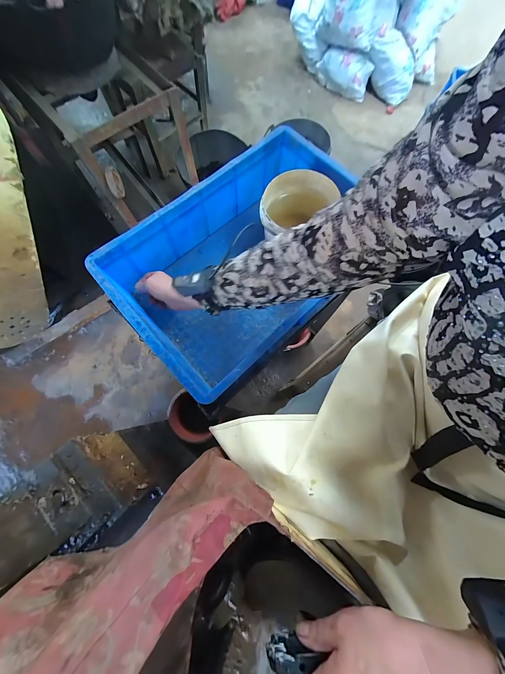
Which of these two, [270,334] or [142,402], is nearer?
[270,334]

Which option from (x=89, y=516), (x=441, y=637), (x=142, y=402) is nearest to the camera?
(x=441, y=637)

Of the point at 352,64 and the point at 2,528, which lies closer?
the point at 2,528

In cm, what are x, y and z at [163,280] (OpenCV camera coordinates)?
(-17.0, -10.7, 46.1)

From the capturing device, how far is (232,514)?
265 mm

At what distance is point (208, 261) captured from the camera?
2.068 ft

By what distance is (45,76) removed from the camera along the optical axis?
0.755 meters

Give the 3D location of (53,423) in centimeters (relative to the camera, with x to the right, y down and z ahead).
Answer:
(-92.1, 39.8, 111.7)

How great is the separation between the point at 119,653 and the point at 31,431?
4.109 feet

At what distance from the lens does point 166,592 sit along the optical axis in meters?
0.222

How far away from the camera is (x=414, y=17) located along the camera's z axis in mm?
1612

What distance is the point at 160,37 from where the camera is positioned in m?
1.020

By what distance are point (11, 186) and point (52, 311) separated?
2.112ft

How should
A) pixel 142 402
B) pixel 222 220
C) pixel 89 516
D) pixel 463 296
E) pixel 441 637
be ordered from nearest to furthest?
pixel 463 296, pixel 441 637, pixel 89 516, pixel 222 220, pixel 142 402

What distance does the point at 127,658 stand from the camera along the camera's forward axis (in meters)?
0.191

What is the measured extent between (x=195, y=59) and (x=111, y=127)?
33.40 inches

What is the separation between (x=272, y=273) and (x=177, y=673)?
0.472 m

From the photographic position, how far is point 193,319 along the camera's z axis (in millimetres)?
562

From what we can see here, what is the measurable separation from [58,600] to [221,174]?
669 millimetres

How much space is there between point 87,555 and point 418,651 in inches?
14.54

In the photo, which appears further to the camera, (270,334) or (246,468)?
(270,334)

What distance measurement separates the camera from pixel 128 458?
55.1 centimetres

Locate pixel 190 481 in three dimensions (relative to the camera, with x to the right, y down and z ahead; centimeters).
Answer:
(-8.8, 20.6, 34.5)
